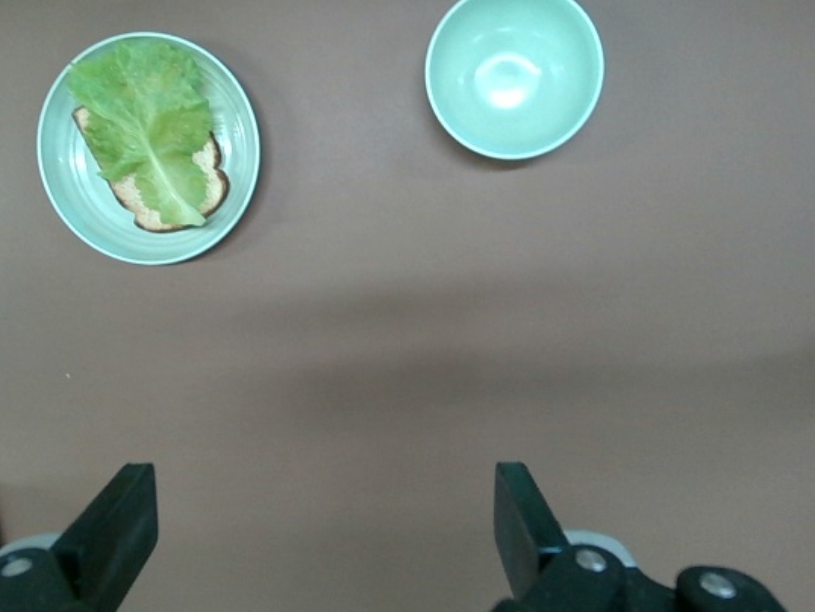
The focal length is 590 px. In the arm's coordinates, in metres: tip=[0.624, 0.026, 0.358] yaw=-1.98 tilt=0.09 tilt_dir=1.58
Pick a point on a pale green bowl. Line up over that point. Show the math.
Pale green bowl: pixel (514, 67)
Spot straight below the gripper: (386, 273)
Gap right in the picture ≈ 0.110 m
Gap up in the picture ≈ 0.173 m
Picture right, in the arm's axes = (cos(yaw), sin(yaw)) = (cos(-1.98), sin(-1.98)) = (-0.398, -0.917)
Picture up, in the arm's axes = (-sin(yaw), cos(yaw)) = (0.917, -0.398)
Move = gap right × picture right + gap up × picture up = 0.110 × (-0.398, -0.917) + 0.173 × (0.917, -0.398) = (0.115, -0.170) m
Goal = tip + move = (0.624, 0.026) + (0.115, -0.170) = (0.739, -0.144) m
Distance to move = √(0.115² + (-0.170)²) = 0.205 m
Lined up before moving (within 0.02 m)? 0.205 ≥ 0.02, so no
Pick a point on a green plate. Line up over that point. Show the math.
Green plate: pixel (240, 196)
Spot straight below the gripper: (386, 273)
Gap right in the picture ≈ -0.127 m
Gap up in the picture ≈ 0.071 m
Picture right, in the arm's axes = (cos(yaw), sin(yaw)) = (cos(-1.98), sin(-1.98)) = (-0.398, -0.917)
Picture up, in the arm's axes = (-sin(yaw), cos(yaw)) = (0.917, -0.398)
Move = gap right × picture right + gap up × picture up = -0.127 × (-0.398, -0.917) + 0.071 × (0.917, -0.398) = (0.116, 0.088) m
Goal = tip + move = (0.624, 0.026) + (0.116, 0.088) = (0.740, 0.114) m
Distance to move = √(0.116² + 0.088²) = 0.146 m
Lined up before moving (within 0.02 m)? 0.146 ≥ 0.02, so no
